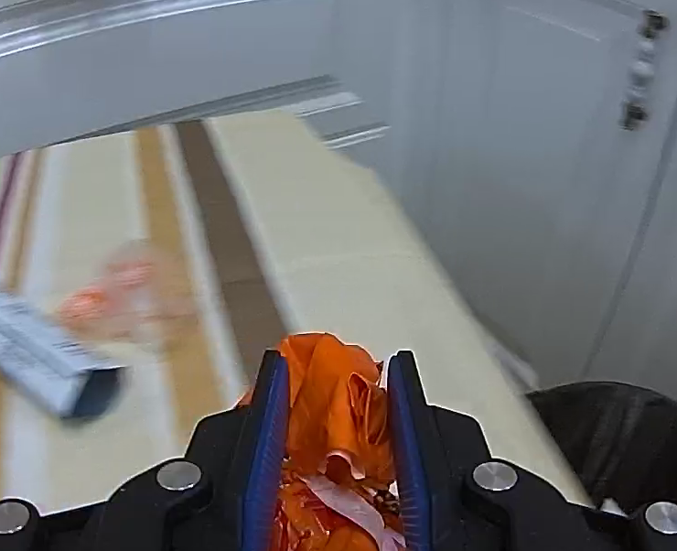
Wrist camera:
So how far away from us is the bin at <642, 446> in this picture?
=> 49.7 centimetres.
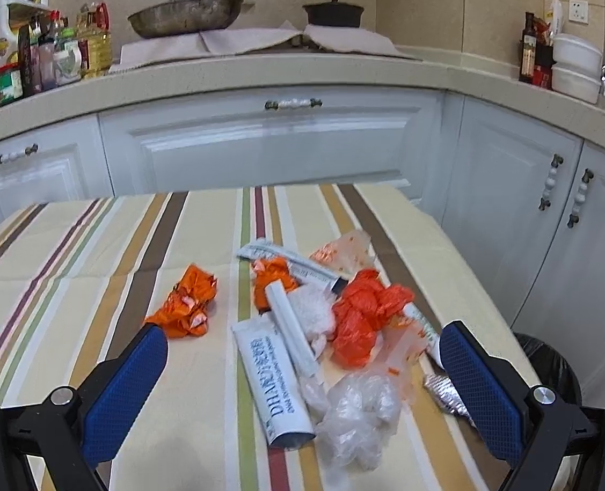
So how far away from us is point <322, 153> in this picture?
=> 72.0 centimetres.
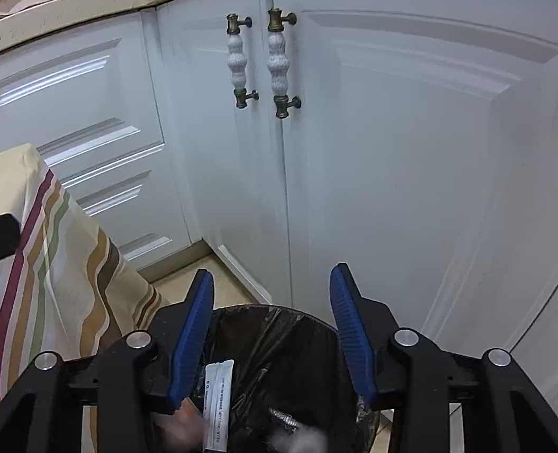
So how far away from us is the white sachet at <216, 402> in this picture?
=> 35.3 centimetres.
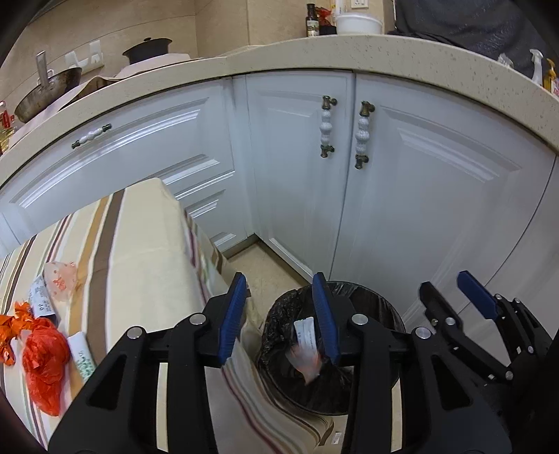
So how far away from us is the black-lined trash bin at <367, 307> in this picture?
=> 40.3 centimetres.
